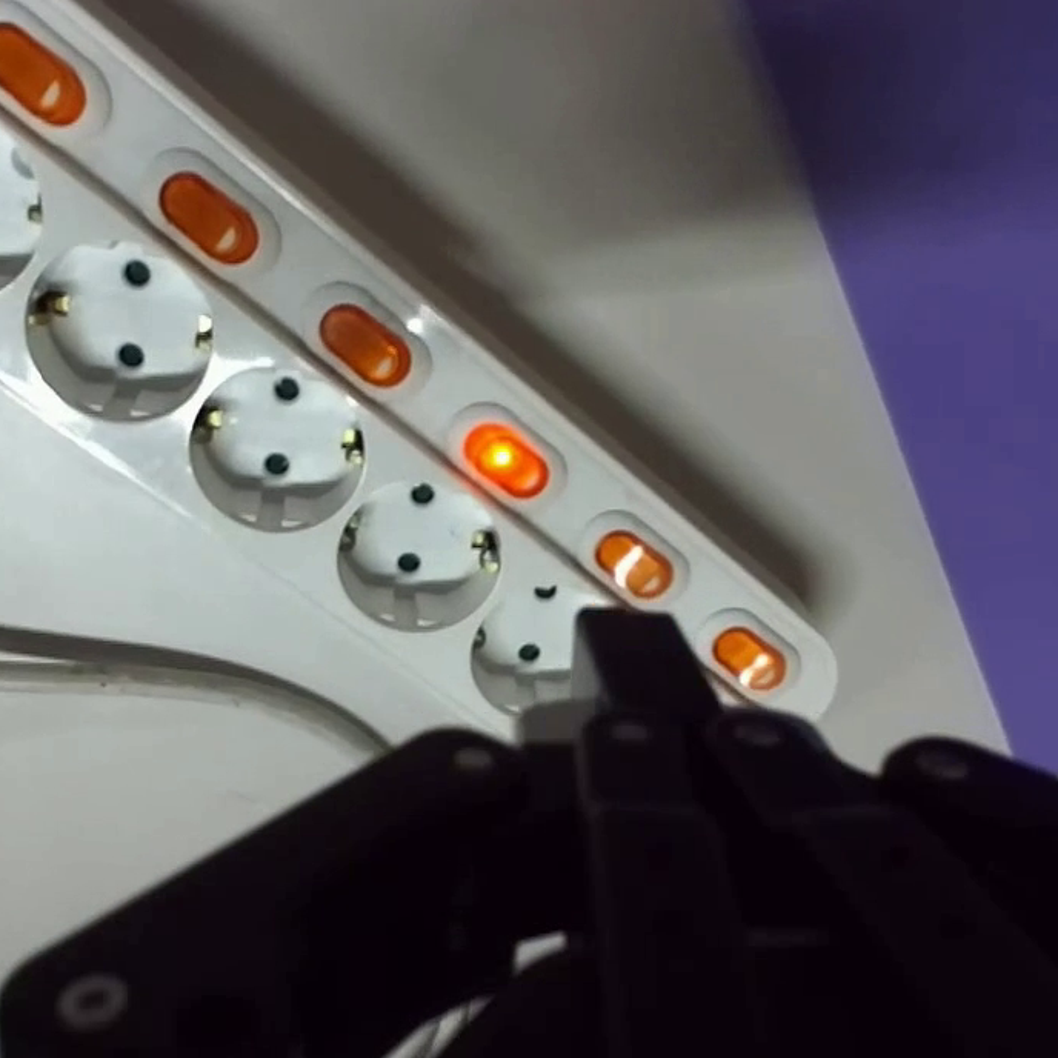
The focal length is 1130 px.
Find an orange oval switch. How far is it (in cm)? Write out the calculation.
Pixel: (220, 228)
Edges: (165, 184), (255, 255)
Apparent span = √((255 − 165)² + (255 − 184)²) = 115 px
Real span ≈ 2.2 cm
Distance from the camera = focal length × real span / apparent span = 1130 × 2.2 / 115 = 21.6 cm
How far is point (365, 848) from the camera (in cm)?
10.5
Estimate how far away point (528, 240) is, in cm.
27.4
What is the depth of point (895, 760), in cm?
12.3
